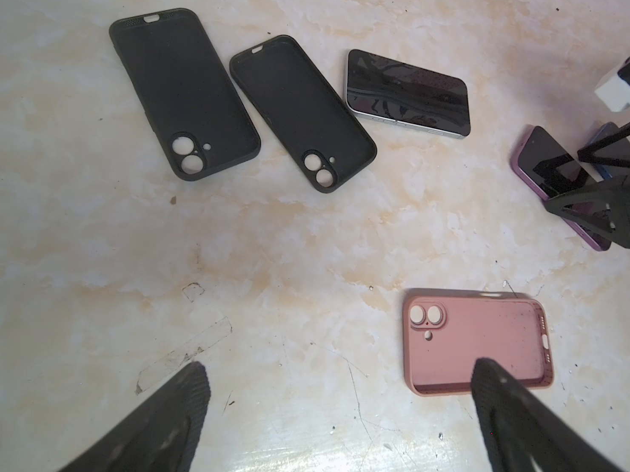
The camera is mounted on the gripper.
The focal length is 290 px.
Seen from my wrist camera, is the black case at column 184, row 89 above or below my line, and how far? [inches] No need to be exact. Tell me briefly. Estimate: 3in up.
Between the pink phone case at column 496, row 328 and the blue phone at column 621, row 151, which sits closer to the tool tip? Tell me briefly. It would be the pink phone case.
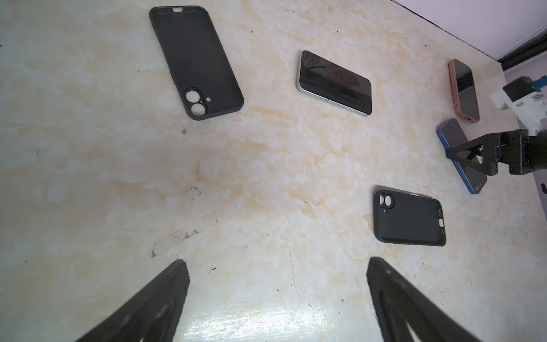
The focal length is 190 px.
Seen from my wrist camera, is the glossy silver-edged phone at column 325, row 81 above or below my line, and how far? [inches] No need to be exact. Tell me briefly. Estimate: 2in up.
